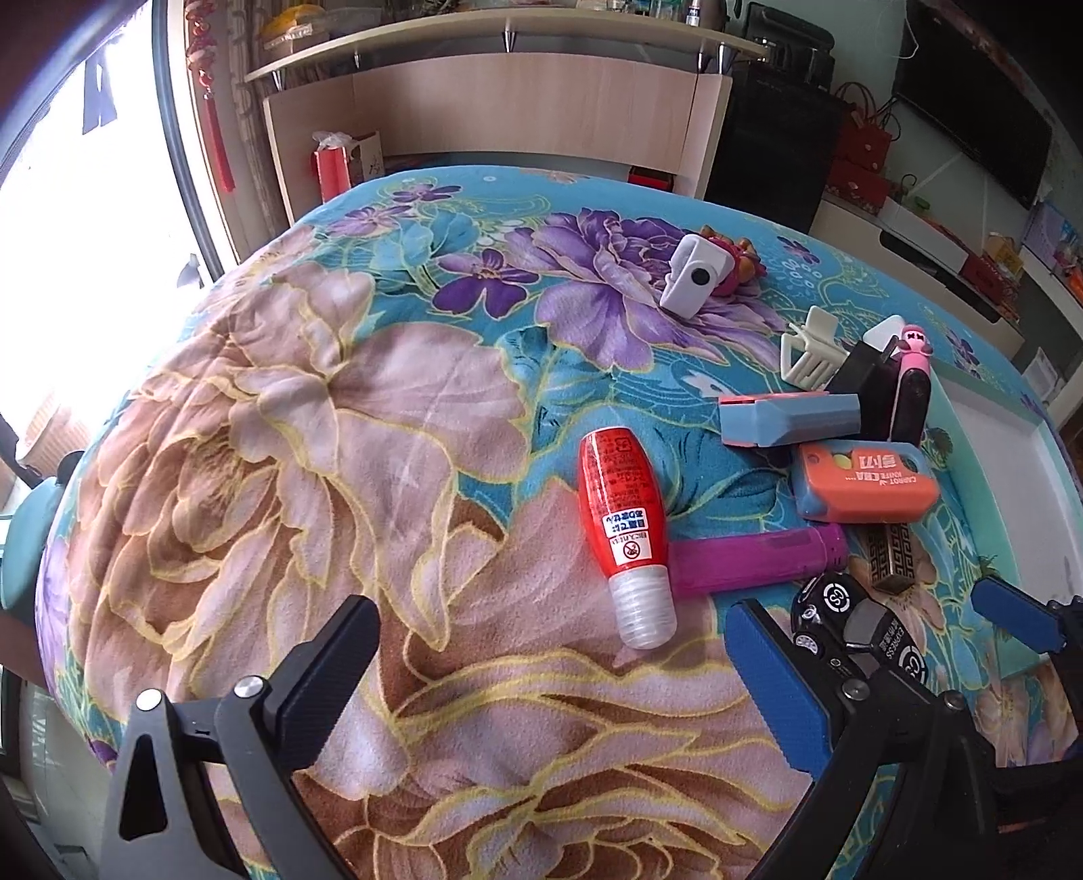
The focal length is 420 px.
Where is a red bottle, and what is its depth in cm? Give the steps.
Position in the image: (622, 514)
Endpoints: (591, 547), (664, 529)
Span in the image = √((664 - 591)² + (547 - 529)²) = 75 px
Physical span ≈ 2.5 cm
Distance from the camera = focal length · physical span / span in the image = 420 · 2.5 / 75 = 14.0 cm
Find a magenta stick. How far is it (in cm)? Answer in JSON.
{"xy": [795, 554], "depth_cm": 13.5}
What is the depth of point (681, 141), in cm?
97.9
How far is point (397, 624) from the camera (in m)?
0.125
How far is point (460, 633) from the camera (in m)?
0.126
